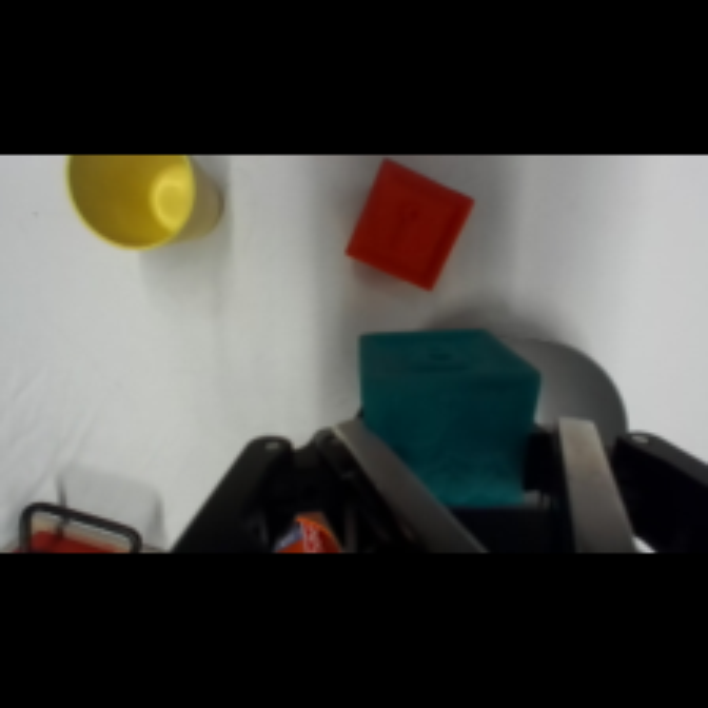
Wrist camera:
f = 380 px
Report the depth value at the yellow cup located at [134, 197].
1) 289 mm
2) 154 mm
1

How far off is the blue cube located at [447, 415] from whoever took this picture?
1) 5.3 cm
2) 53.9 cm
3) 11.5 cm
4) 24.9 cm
3

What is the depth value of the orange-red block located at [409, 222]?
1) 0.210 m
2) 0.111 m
1

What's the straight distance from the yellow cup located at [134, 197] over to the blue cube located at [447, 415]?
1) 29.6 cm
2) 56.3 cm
1

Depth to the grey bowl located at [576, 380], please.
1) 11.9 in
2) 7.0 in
1

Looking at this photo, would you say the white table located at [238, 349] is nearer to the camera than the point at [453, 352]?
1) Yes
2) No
2

